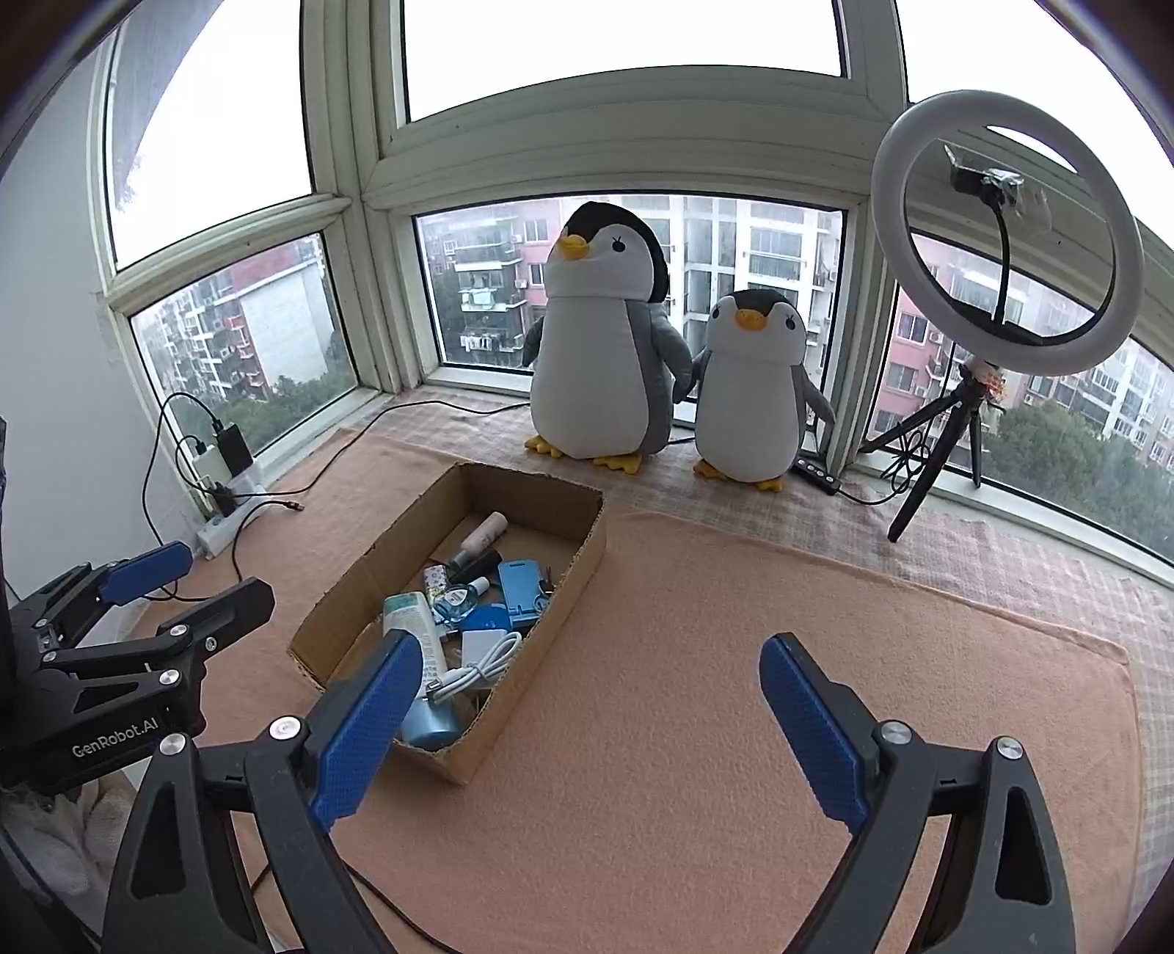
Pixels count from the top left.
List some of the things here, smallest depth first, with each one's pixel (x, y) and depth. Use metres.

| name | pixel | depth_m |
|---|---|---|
| white bottle | [428, 725] | 0.264 |
| coiled white cable | [499, 657] | 0.297 |
| black tripod | [964, 403] | 0.335 |
| blue bottle | [459, 600] | 0.357 |
| white bottle | [477, 542] | 0.412 |
| penguin plush toy | [756, 391] | 0.426 |
| brown cardboard box | [556, 522] | 0.435 |
| white power strip | [218, 534] | 0.451 |
| black power adapter | [224, 500] | 0.462 |
| penguin plush toy | [612, 368] | 0.472 |
| black power adapter | [235, 454] | 0.484 |

